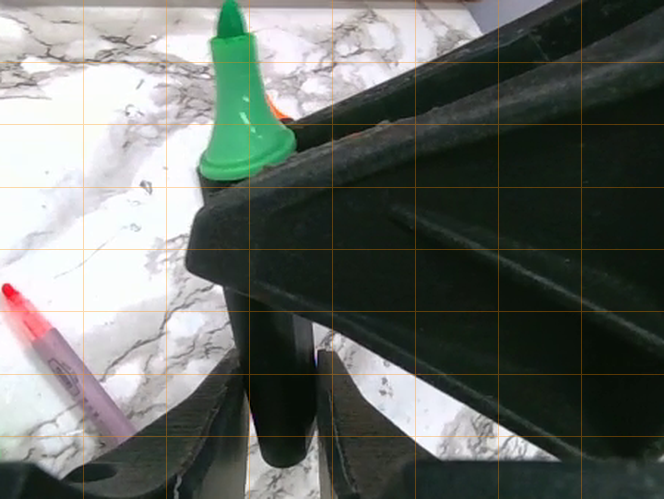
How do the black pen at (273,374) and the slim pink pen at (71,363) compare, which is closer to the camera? The black pen
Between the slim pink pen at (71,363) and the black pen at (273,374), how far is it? About 14.1 cm
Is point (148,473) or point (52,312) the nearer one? Point (148,473)
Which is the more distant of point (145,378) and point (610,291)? Point (145,378)
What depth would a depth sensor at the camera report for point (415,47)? About 52.7 cm
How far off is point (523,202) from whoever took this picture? About 8.1 cm
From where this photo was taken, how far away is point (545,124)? About 7.6 cm
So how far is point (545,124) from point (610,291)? About 2.5 cm
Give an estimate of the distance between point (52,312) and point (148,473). About 18.9 cm
